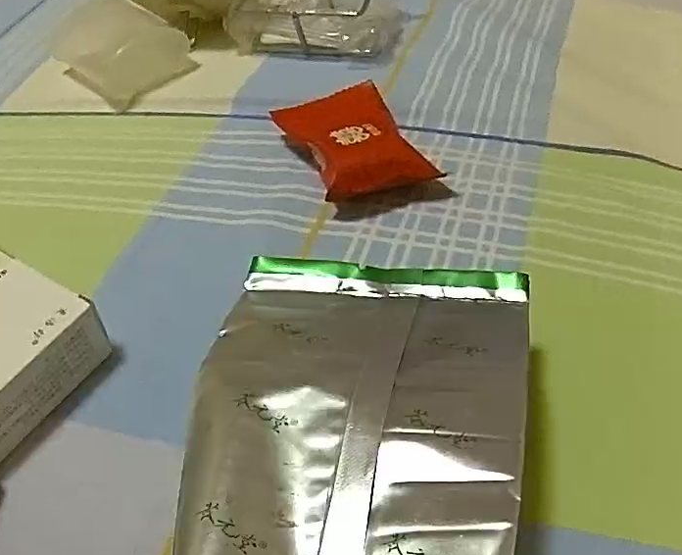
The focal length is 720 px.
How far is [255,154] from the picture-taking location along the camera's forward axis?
305 millimetres

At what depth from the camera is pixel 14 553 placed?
185 mm

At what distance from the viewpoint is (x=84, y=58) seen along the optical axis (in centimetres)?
35.5

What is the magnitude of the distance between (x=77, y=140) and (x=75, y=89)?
0.055 m

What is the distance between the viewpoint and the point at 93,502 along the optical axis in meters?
0.194

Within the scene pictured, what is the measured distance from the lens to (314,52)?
0.361m

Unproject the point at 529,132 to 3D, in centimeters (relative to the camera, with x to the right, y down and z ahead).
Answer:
(7.8, -6.3, 30.1)

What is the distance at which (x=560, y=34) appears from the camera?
0.363 metres

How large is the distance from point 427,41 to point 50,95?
198mm

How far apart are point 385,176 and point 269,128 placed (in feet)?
0.236

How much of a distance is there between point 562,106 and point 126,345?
0.691ft

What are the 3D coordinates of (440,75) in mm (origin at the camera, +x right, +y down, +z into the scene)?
(46, -97, 338)

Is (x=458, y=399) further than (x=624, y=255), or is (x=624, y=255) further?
(x=624, y=255)

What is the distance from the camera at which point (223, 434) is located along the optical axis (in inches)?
5.53

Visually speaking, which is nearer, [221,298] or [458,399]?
[458,399]

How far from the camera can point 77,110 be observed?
0.354m

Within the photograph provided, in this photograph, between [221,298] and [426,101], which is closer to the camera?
[221,298]

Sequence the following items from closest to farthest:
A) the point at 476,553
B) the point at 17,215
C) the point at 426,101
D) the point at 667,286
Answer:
the point at 476,553 < the point at 667,286 < the point at 17,215 < the point at 426,101

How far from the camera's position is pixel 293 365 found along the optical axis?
0.506ft

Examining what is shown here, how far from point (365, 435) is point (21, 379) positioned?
11.8 cm

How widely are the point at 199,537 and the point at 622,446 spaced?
0.412 feet

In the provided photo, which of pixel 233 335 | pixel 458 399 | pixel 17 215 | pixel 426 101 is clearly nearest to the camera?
pixel 458 399

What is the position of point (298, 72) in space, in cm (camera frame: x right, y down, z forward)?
(-2.0, -10.2, 35.1)
